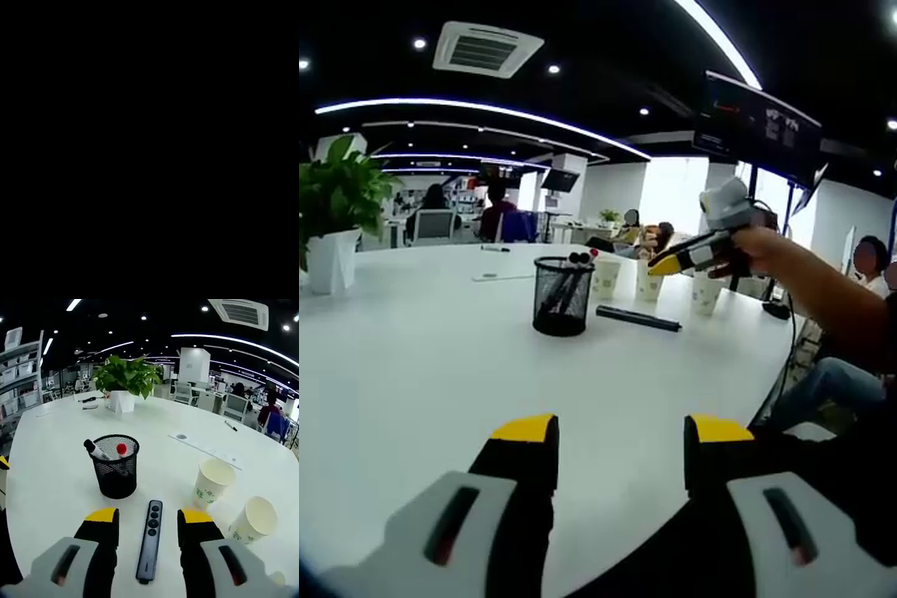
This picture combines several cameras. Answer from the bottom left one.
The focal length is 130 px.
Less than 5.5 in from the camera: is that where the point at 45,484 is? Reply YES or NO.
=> NO.
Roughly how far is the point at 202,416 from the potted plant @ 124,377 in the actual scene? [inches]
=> 20.4
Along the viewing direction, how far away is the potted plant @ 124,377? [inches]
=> 21.8
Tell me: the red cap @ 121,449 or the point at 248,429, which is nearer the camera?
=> red cap @ 121,449
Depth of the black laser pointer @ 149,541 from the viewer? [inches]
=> 6.2
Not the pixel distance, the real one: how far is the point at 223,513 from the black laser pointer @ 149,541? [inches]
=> 6.3
